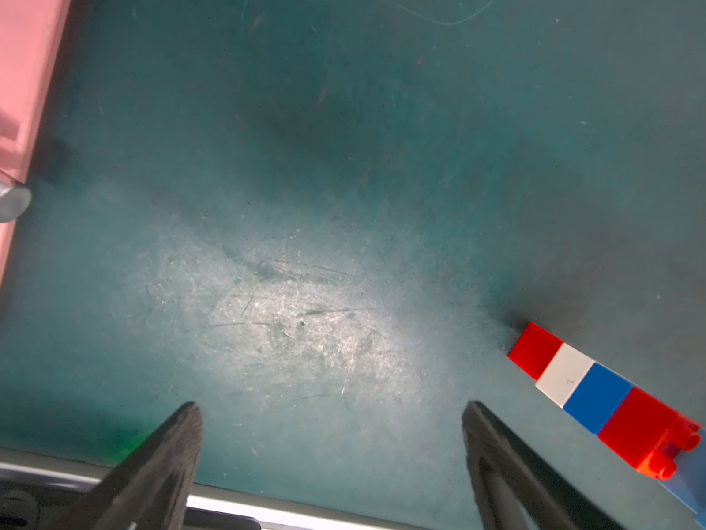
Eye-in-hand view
<question>In the end effector's frame, what is the left/right and up/down move toward the pink tray at (10,30)?
A: 13.2 centimetres to the left / 11.2 centimetres up
B: 13.2 centimetres to the left / 11.2 centimetres down
C: 13.2 centimetres to the right / 11.2 centimetres up
D: 13.2 centimetres to the right / 11.2 centimetres down</question>
<answer>A: 13.2 centimetres to the left / 11.2 centimetres up</answer>
